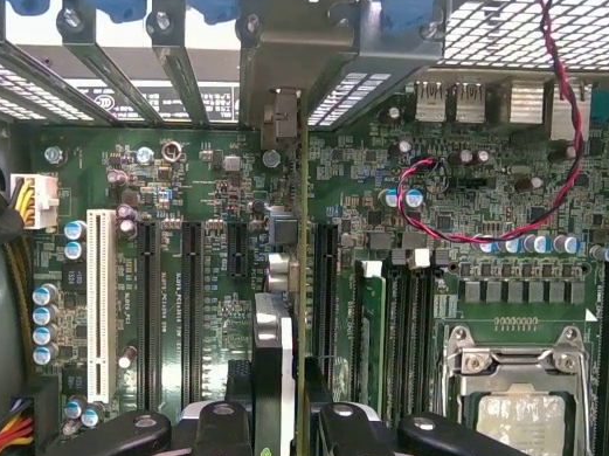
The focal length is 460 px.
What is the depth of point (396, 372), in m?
0.221
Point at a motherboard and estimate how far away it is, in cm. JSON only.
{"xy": [479, 334], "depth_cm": 22.2}
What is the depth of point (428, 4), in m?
0.096
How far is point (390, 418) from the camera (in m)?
0.222
